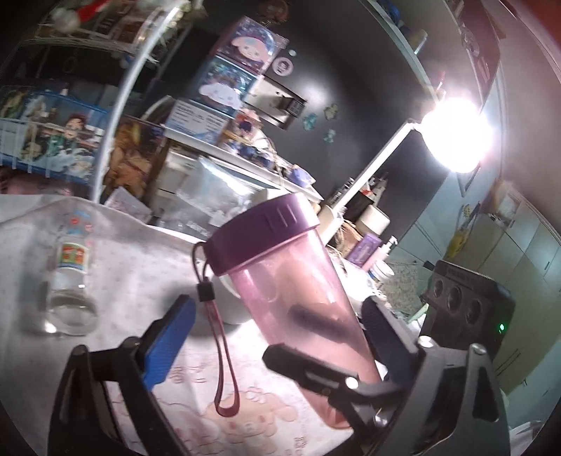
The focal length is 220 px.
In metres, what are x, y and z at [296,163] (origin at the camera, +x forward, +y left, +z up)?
(0.578, -0.050, 0.203)

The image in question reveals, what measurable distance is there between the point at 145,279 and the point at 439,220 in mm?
1494

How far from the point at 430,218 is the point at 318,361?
1.217m

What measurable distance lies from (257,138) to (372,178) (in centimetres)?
42.7

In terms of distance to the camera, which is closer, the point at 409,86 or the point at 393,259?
the point at 409,86

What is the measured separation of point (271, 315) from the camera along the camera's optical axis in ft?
0.375

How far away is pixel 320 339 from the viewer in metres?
0.112

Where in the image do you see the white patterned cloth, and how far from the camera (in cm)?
(123,253), 23.7 cm

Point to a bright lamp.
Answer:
(456, 137)

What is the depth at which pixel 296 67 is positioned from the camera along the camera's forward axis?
1.310ft

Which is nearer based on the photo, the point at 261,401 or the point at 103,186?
the point at 261,401

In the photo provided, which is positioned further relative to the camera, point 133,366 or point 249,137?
point 249,137

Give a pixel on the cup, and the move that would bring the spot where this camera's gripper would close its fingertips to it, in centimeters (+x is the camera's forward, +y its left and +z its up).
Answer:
[298, 298], offset (-1.9, -1.1, 0.2)

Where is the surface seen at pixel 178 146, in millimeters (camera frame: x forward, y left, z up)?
(295, 159, 142)

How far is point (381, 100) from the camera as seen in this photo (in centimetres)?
52.6

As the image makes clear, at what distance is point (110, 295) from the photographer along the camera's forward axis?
0.182 m

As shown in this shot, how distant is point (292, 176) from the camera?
42.2cm

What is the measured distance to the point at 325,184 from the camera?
2.158 feet

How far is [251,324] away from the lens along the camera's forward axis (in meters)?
0.279

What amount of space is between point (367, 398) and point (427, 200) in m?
0.680

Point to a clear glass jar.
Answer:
(70,288)
